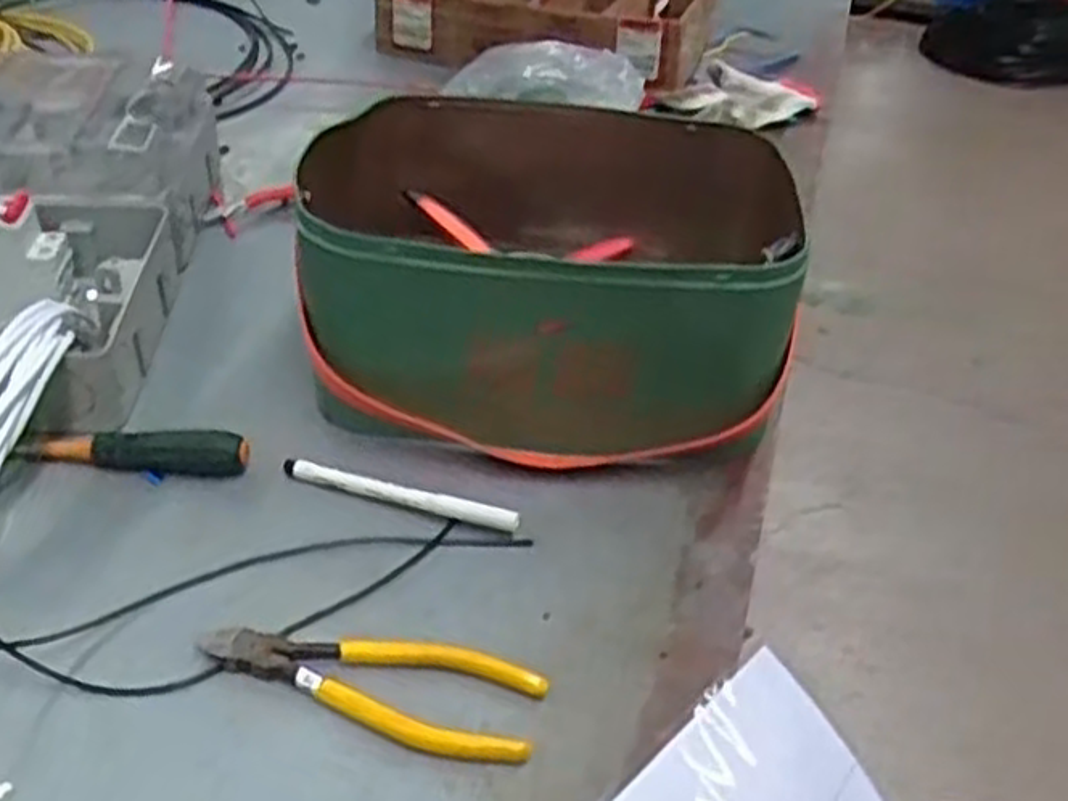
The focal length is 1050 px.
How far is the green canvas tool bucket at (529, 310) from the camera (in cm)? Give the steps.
Edge pixels: (295, 274), (807, 274)
True size across the line of sight ≈ 33.7 cm
Apparent size = 807 - 295 = 512 px
Distance from the camera = focal length × true size / apparent size = 1050 × 33.7 / 512 = 69.1 cm
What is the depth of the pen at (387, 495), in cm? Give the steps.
Edge pixels: (283, 467), (520, 525)
True size across the line of sight ≈ 13.7 cm
Apparent size = √((520 - 283)² + (525 - 467)²) = 244 px
Distance from the camera = focal length × true size / apparent size = 1050 × 13.7 / 244 = 59.0 cm
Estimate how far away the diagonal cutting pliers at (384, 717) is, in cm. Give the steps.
Edge pixels: (209, 633), (543, 699)
True size across the line of sight ≈ 16.1 cm
Apparent size = √((543 - 209)² + (699 - 633)²) = 340 px
Distance from the camera = focal length × true size / apparent size = 1050 × 16.1 / 340 = 49.7 cm
